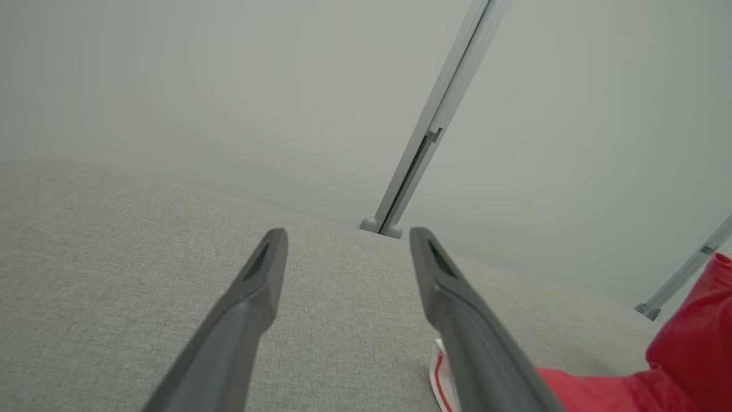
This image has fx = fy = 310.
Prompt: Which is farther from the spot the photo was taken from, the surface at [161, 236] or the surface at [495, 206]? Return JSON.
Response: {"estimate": "surface at [495, 206]"}

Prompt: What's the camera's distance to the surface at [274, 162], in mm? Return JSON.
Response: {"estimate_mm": 655}

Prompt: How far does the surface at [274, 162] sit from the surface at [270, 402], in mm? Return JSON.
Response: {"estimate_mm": 544}

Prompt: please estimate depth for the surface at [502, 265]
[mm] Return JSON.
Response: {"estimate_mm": 867}

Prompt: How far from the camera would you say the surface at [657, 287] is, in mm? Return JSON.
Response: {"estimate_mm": 997}

